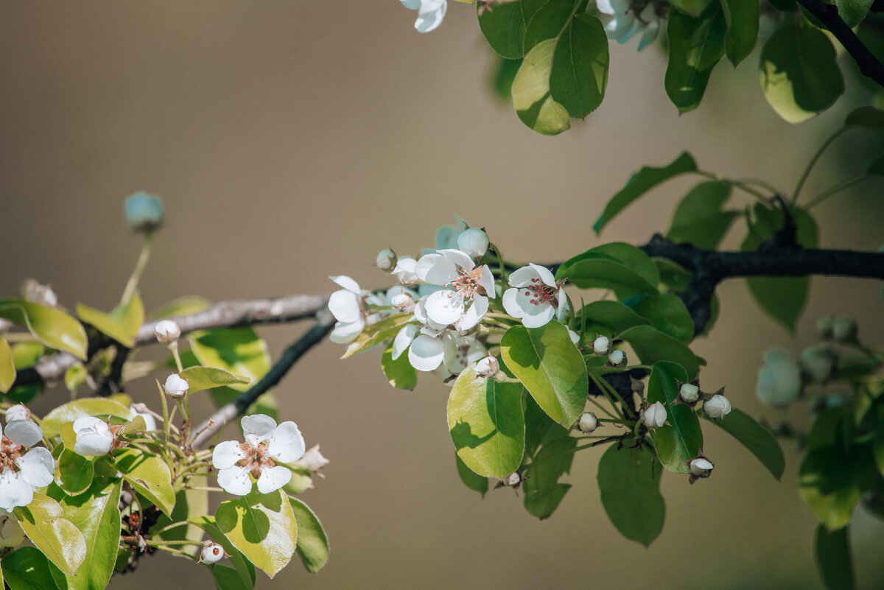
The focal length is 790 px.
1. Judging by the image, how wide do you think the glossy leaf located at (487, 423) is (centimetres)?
3 centimetres wide.
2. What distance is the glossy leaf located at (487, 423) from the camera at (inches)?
11 inches or so.
